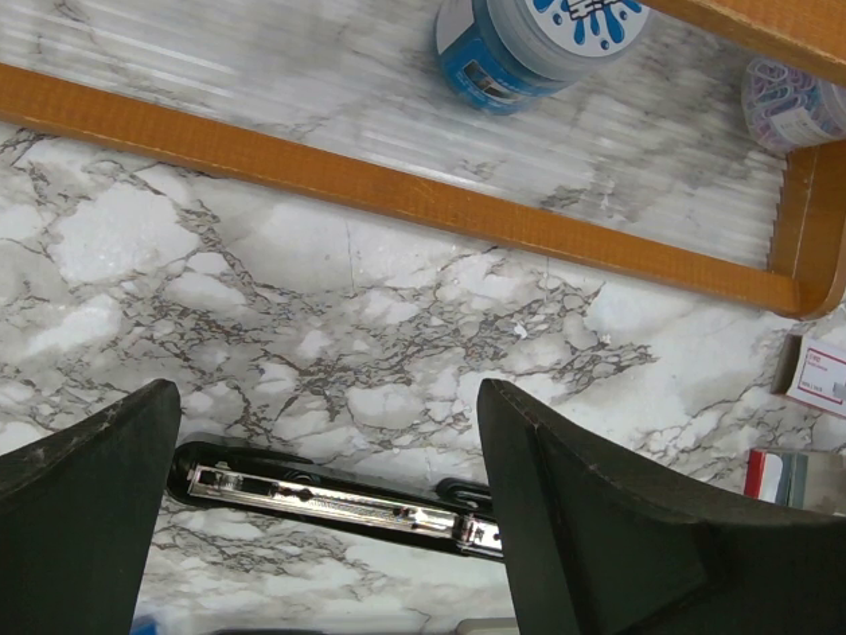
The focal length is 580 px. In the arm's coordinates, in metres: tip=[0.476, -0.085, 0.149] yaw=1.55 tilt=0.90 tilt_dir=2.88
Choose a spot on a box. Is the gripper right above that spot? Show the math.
Box: pixel (822, 378)
Where the gripper would land: (261, 356)
Offset right in the picture ≈ 0.347 m
Offset up in the picture ≈ -0.021 m
Picture right, in the arm's axes = (cos(yaw), sin(yaw)) = (cos(1.55), sin(1.55)) = (0.021, 1.000)
Picture up, in the arm's axes = (-sin(yaw), cos(yaw)) = (-1.000, 0.021)
Move = offset right × picture right + offset up × picture up = 0.347 × (0.021, 1.000) + (-0.021) × (-1.000, 0.021) = (0.028, 0.347) m
New position = tip + move = (0.476, -0.085) + (0.028, 0.347) = (0.504, 0.262) m
Length of the move = √(0.028² + 0.347²) = 0.348 m
Lined up (within 0.02 m)? 0.348 ≥ 0.02, so no
